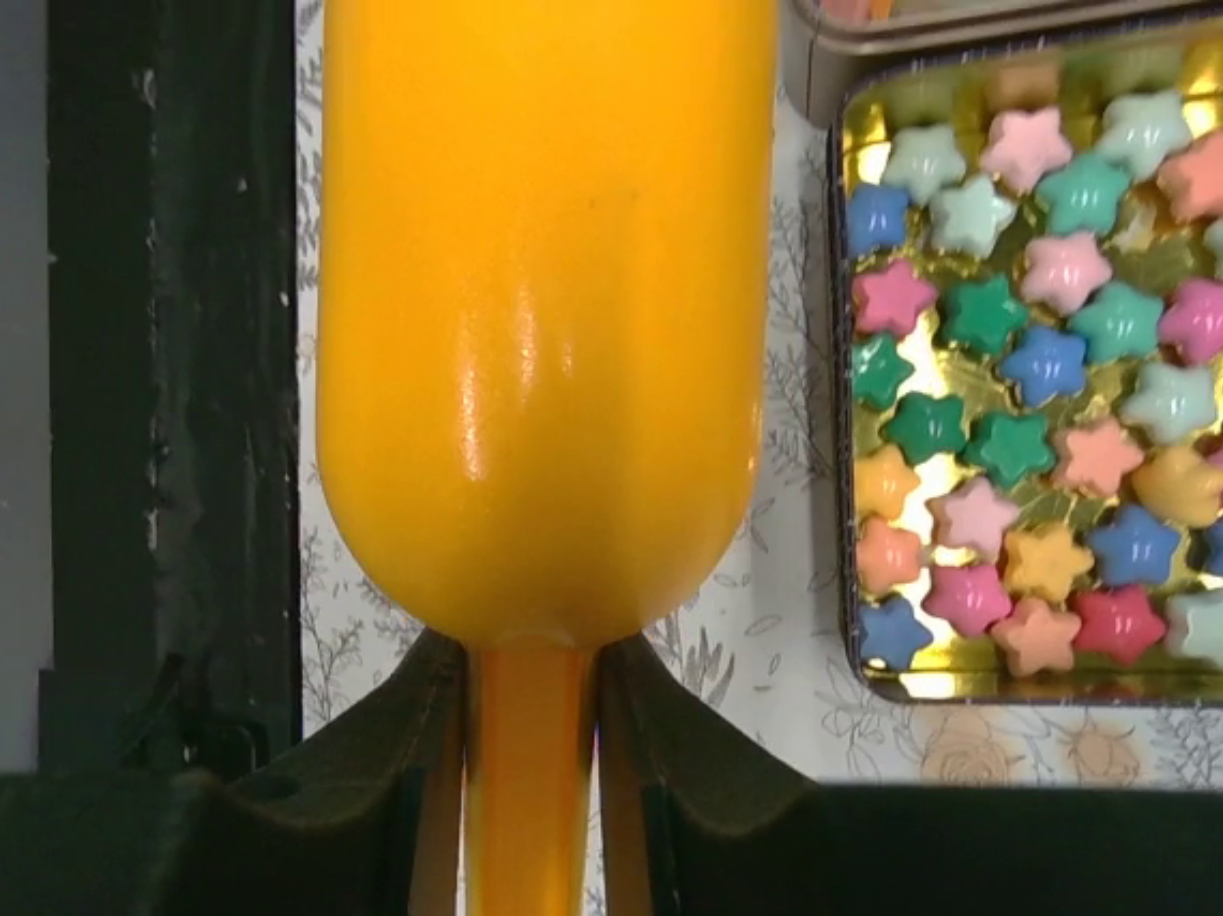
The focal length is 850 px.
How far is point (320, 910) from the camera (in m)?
0.051
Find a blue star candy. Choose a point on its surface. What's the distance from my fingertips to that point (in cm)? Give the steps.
Where the fingertips would meet: pixel (538, 633), depth: about 14.9 cm
Blue star candy: pixel (1133, 548), depth: about 24.0 cm
Ahead = object depth - fingertip depth = 24.0 - 14.9 = 9.1 cm
Right of the fingertips: about 17.0 cm
Down from the fingertips: about -1.2 cm
Total distance = sqrt(ahead^2 + right^2 + down^2) = sqrt(9.1^2 + 17.0^2 + (-1.2)^2) = 19.3 cm
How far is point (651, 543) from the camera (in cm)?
9.3
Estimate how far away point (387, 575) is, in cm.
9.8
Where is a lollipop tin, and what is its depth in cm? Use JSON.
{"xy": [1033, 198], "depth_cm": 25.0}
